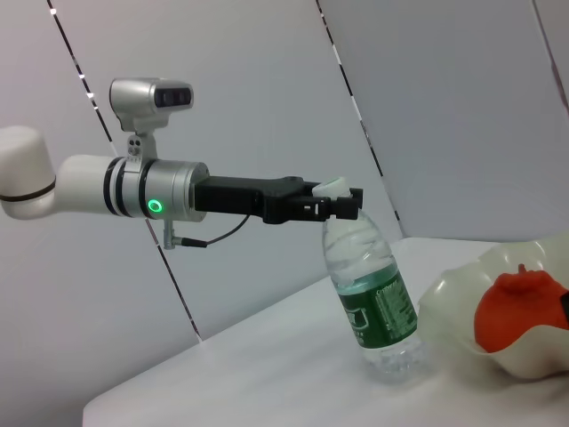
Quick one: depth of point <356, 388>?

0.521 meters

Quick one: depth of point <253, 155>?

0.898 meters

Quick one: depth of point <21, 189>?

0.501 meters

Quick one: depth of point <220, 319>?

0.891 meters

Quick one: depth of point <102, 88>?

0.833 meters

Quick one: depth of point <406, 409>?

0.455 meters

